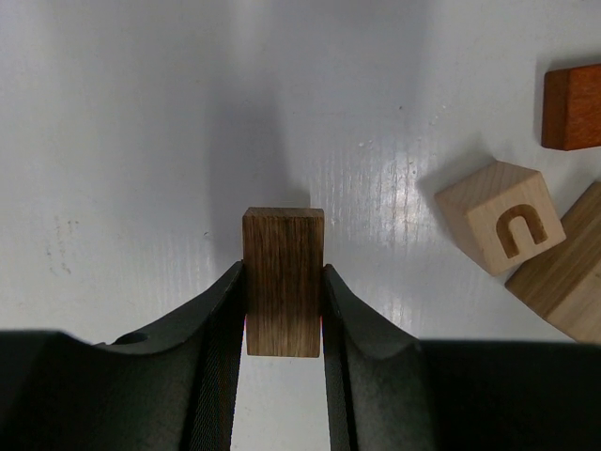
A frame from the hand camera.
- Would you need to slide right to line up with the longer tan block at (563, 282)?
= yep
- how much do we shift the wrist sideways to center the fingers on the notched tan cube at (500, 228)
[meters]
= 0.078 right
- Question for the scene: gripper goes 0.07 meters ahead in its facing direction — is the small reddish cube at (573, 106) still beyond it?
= nope
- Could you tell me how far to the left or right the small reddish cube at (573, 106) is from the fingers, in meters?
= 0.106 right
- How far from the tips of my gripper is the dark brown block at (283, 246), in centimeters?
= 1.8
